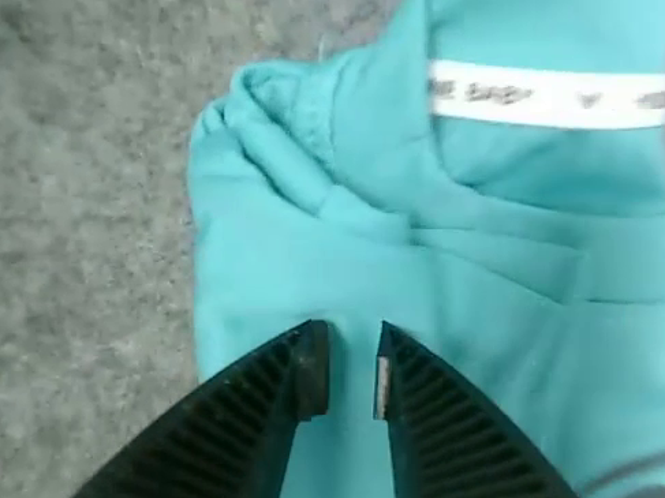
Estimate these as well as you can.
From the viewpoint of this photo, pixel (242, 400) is 4.1 inches away.
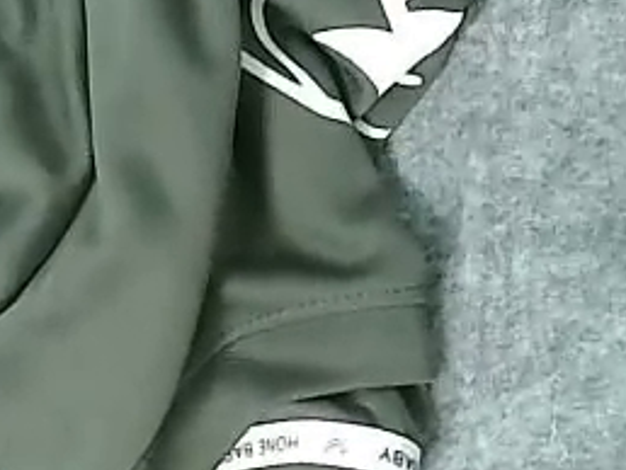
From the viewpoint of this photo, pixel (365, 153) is 9.8 inches away.
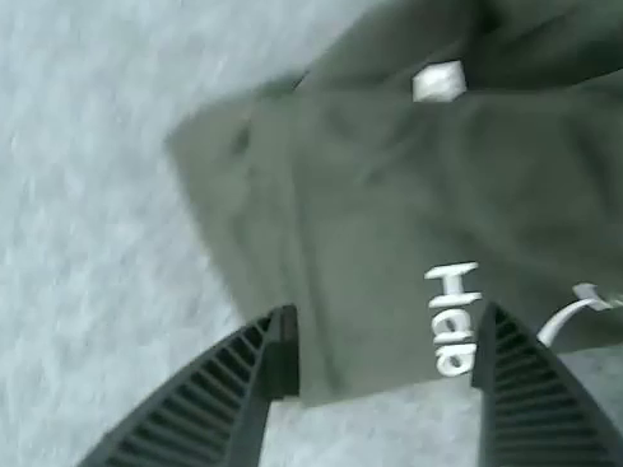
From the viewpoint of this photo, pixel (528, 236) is 9.8 inches away.
